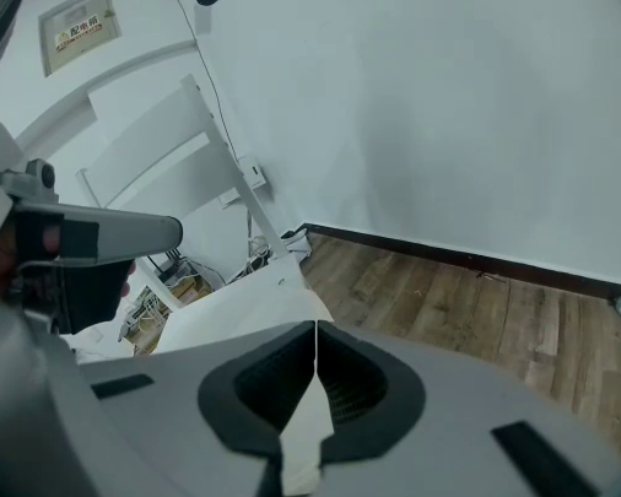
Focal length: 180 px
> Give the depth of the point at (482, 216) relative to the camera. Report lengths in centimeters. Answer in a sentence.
Along the camera's viewing axis, the point at (482, 216) is 43.2 centimetres out.
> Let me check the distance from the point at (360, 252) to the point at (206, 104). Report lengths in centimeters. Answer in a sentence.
The point at (360, 252) and the point at (206, 104) are 84.8 centimetres apart.
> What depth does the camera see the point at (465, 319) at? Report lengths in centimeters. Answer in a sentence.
From the viewpoint of this photo, the point at (465, 319) is 47.1 centimetres away.
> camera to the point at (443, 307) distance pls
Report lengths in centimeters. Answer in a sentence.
The camera is separated from the point at (443, 307) by 53.9 centimetres.
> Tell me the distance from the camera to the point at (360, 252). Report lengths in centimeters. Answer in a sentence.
The distance from the camera to the point at (360, 252) is 92.3 centimetres.
